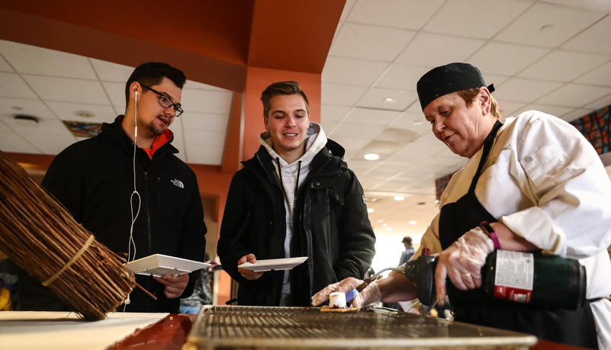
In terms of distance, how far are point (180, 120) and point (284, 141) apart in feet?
13.1

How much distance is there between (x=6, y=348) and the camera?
614mm

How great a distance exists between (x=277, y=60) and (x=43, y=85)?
9.83 ft

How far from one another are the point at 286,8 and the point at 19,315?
216 cm

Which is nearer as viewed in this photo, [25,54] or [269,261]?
[269,261]

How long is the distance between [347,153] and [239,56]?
402cm

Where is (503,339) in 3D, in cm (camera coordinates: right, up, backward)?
(23, -19, -50)

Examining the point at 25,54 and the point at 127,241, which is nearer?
the point at 127,241

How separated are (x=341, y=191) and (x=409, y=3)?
199 centimetres

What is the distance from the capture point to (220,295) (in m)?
8.00

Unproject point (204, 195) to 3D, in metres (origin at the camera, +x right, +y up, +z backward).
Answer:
(-1.87, -0.38, -8.02)

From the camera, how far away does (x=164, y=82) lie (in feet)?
6.47

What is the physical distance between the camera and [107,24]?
3.04 metres

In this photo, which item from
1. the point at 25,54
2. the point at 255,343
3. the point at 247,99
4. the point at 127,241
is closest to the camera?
the point at 255,343

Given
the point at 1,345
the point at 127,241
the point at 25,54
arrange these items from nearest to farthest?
the point at 1,345 < the point at 127,241 < the point at 25,54

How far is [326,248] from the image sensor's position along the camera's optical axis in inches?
68.2

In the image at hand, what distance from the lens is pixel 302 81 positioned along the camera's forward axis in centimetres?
322

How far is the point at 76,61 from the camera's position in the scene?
4.05 m

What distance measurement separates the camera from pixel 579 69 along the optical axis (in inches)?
171

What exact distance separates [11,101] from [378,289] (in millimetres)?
5500

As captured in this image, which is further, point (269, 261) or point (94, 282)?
point (269, 261)

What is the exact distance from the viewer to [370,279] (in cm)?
122

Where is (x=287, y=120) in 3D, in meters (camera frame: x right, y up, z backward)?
(-0.08, 0.25, -1.94)
